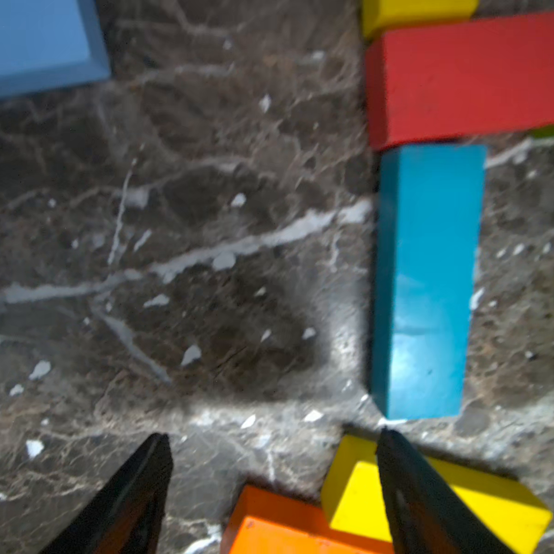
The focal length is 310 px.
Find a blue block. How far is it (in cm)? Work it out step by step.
Pixel: (432, 176)
Endpoints: (421, 418), (434, 145)
Size in the image = √((434 − 421)² + (418 − 145)²) = 273 px
True size ≈ 8.7 cm
Distance = focal length × true size ÷ size in the image = 310 × 8.7 ÷ 273 = 9.9 cm
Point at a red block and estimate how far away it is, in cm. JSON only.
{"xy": [475, 77], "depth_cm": 9.2}
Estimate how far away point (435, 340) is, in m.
0.107
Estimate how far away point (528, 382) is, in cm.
13.2
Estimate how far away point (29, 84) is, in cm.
9.1
